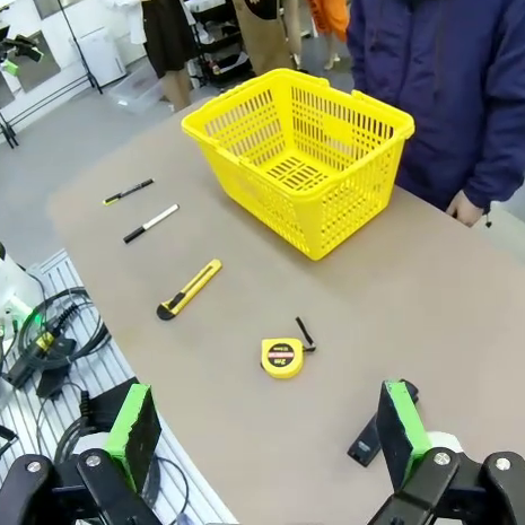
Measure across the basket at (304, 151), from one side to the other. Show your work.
True size ≈ 27.5 cm
Edges: (249, 210), (339, 91)
Apparent size = sqrt((339 - 249)^2 + (210 - 91)^2) = 149 px
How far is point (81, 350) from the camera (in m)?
0.815
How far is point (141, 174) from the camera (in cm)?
97.7
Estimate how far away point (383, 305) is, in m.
0.614
